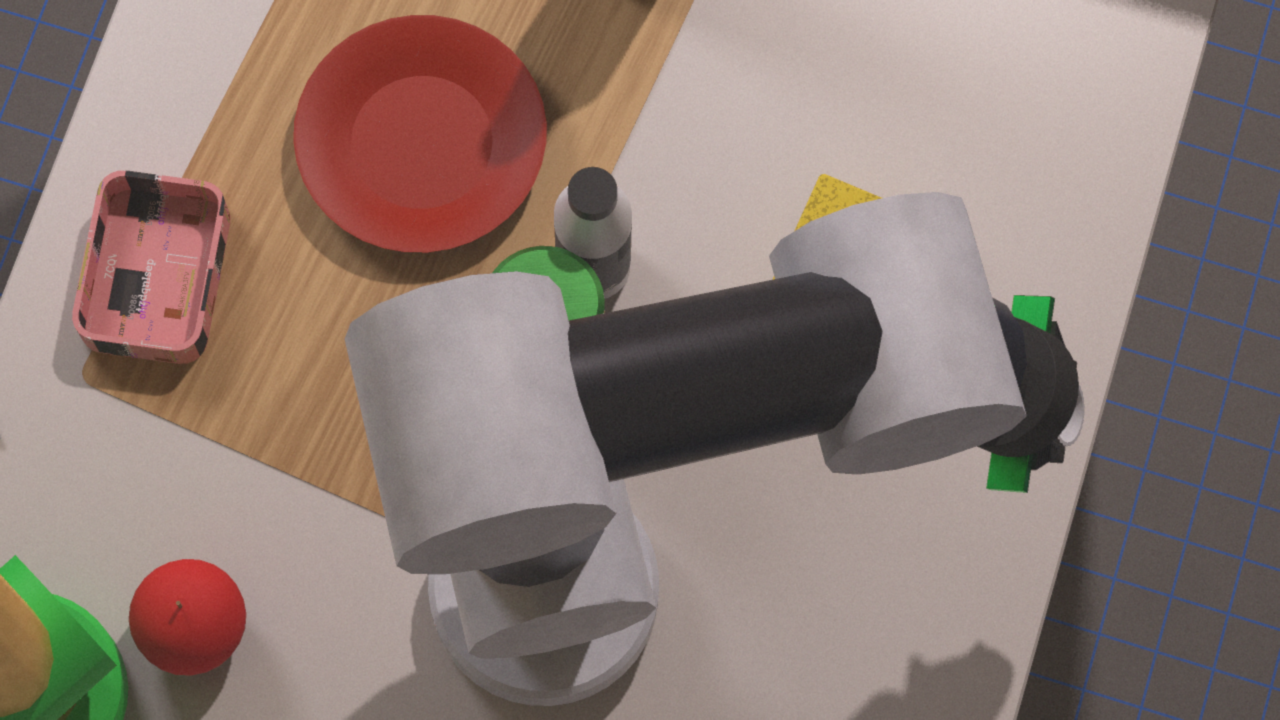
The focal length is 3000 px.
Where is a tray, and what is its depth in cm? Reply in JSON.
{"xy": [151, 267], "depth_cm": 192.8}
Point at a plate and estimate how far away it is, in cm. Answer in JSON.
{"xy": [420, 133], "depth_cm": 195.4}
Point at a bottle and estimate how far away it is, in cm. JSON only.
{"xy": [596, 225], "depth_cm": 181.2}
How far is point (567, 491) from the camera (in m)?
1.407
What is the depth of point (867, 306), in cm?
152.8
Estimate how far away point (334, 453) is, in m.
1.898
